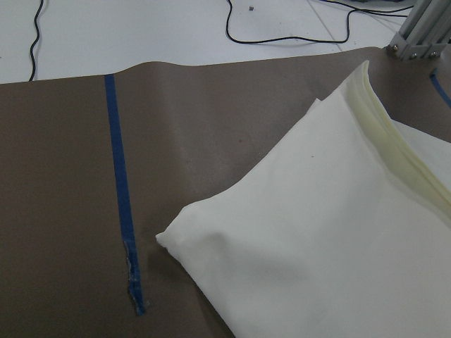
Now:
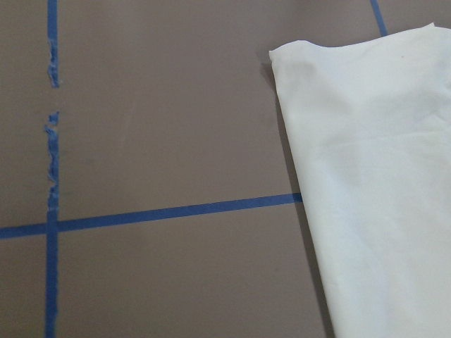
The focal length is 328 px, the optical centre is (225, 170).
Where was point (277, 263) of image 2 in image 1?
out of view
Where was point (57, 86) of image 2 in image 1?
[145, 312]
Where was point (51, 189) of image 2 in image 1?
out of view
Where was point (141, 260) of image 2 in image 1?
out of view
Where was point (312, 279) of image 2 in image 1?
out of view
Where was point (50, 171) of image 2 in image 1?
out of view
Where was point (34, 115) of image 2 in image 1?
out of view
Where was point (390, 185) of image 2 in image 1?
out of view
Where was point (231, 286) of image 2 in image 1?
out of view
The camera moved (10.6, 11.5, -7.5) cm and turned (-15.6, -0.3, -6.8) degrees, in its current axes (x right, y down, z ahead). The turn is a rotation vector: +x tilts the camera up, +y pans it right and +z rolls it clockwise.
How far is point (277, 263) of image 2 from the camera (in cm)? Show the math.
Match in image 1: out of view, so can't triangulate
Estimated depth ≈ 31.7 cm
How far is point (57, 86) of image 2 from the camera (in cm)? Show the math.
Match in image 1: (145, 312)
Lens distortion: small
Corrected for the turn = (145, 312) rotated by (15.6, 0.3, 6.8) degrees = (142, 206)
Parallax in y = 206 − 86 = 120 px
Pixels from centre = 206 − 170 = 36 px
Depth = (focal length × move down − pixels from centre × move ahead) / parallax = (328 × 11.5 − 36 × (-7.5)) / 120 = (3772 − (-270)) / 120 = 4042 / 120 = 33.7 cm
